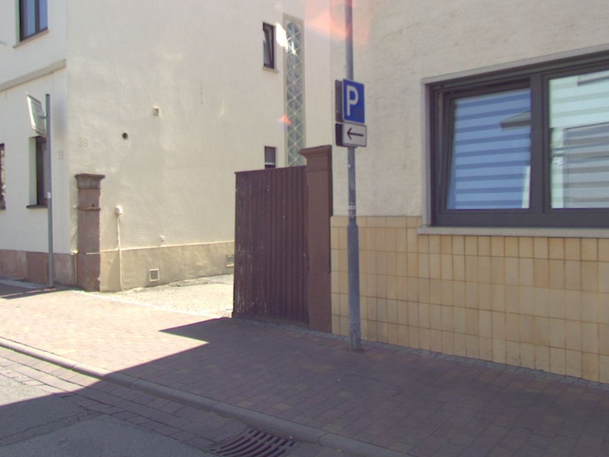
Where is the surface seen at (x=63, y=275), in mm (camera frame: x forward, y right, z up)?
(8746, -3785, -725)

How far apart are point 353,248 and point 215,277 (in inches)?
137

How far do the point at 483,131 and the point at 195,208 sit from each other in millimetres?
8385

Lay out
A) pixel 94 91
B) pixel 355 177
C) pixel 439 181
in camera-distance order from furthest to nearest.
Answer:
1. pixel 94 91
2. pixel 355 177
3. pixel 439 181

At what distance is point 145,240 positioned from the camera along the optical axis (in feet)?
39.3

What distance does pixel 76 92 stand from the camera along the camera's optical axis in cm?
1065

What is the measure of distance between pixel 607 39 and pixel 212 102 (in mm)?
9746

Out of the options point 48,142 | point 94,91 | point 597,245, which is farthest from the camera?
point 94,91

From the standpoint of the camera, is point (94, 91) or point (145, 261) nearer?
point (94, 91)

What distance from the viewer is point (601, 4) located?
509 cm

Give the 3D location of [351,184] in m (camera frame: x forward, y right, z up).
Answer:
(6.65, 0.52, 0.49)

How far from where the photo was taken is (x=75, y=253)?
35.1 ft

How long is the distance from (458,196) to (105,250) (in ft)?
25.2

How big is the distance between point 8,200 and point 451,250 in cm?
1033

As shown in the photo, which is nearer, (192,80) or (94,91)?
(94,91)

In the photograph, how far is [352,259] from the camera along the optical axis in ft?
21.9

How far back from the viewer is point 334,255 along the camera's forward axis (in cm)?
687

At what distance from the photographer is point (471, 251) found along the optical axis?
19.1 feet

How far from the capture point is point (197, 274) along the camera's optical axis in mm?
9650

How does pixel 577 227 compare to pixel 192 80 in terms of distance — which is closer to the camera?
pixel 577 227

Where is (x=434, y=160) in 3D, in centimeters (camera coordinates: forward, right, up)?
(610, 131, 68)

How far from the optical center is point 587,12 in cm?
519

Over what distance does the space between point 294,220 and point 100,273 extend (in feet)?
12.6
